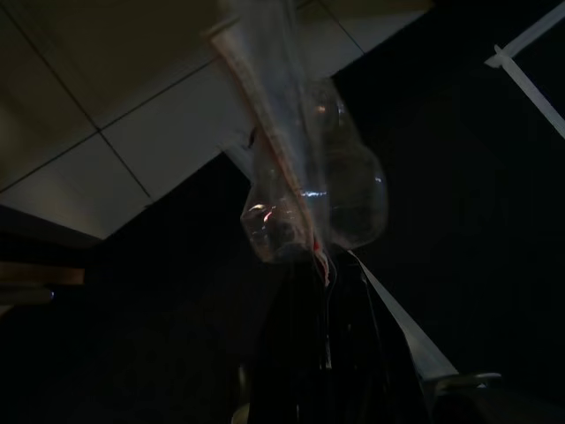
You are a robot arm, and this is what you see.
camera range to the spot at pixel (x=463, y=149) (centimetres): 80.8
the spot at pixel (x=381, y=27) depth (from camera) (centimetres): 84.4
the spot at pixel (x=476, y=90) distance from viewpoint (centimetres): 83.7
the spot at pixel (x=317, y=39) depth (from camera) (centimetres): 81.7
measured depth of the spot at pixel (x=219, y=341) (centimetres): 63.3
